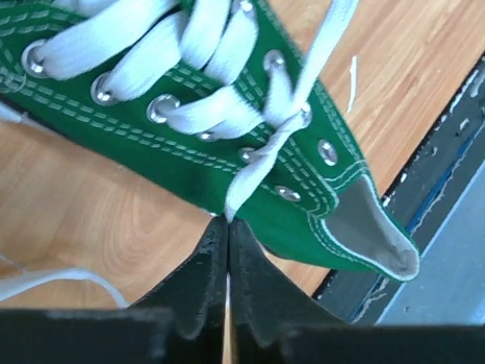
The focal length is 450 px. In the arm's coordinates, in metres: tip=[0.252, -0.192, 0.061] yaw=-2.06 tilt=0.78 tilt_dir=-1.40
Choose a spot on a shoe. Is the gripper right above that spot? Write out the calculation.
Shoe: at (91, 25)
Spot straight below the gripper: (206, 210)
Offset right in the picture ≈ -0.039 m
Offset up in the picture ≈ 0.067 m
Picture right, in the arm's axes = (cos(yaw), sin(yaw)) = (cos(-2.06), sin(-2.06)) = (-0.470, -0.883)
Picture up, in the arm's axes = (-sin(yaw), cos(yaw)) = (0.883, -0.470)
Move = offset right × picture right + offset up × picture up = -0.039 × (-0.470, -0.883) + 0.067 × (0.883, -0.470) = (0.077, 0.003) m
Target = tip + move = (0.252, -0.192) + (0.077, 0.003) = (0.329, -0.189) m
Distance to move = √(0.077² + 0.003²) = 0.077 m
Lined up (within 0.02 m)? 0.077 ≥ 0.02, so no
